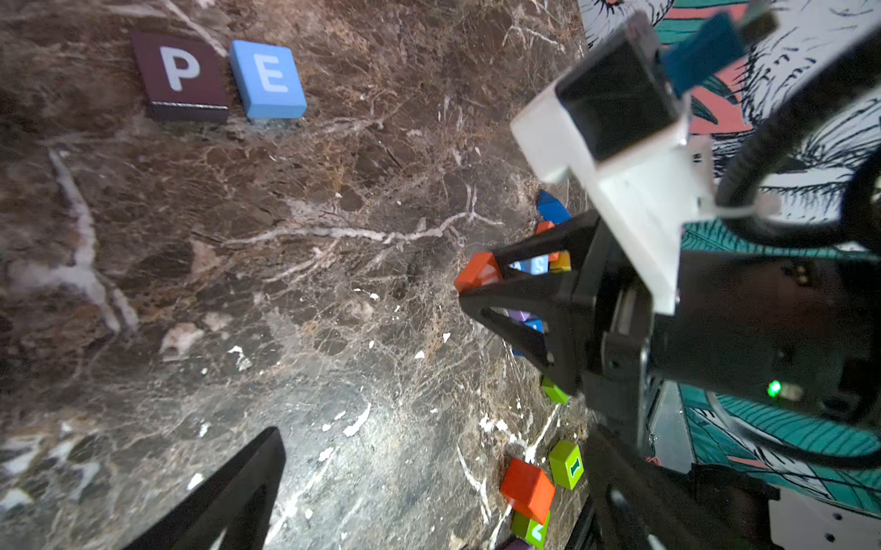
What depth would a depth sensor at the camera report for the green block near (527, 528)? Answer in a sentence. Answer: From the lens, the green block near (527, 528) is about 25.8 centimetres away.
how far is the green block near (527, 528) off the gripper centerline, left or right? Answer in a sentence. Answer: The side-to-side move that centers the gripper on the green block near (527, 528) is 8.0 centimetres right.
